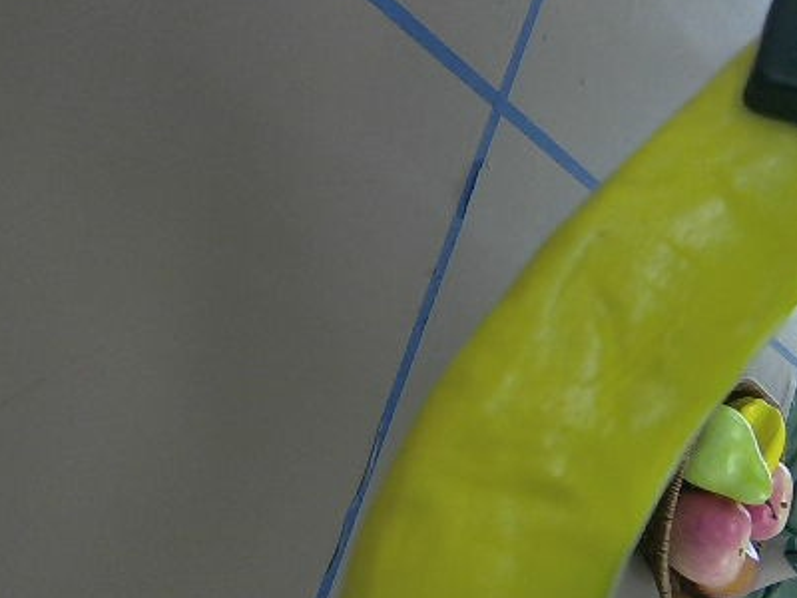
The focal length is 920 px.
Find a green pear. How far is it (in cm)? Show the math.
Position in the image: (730, 467)
Edges: (721, 493), (750, 430)
Size in pixels = sqrt((750 - 721)**2 + (493 - 430)**2) = 69 px
True size ~ 6.1 cm
Depth = focal length * true size / size in pixels = 920 * 6.1 / 69 = 81.3 cm
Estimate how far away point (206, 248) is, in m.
0.415
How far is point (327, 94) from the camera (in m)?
0.456
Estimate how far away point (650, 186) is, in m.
0.160
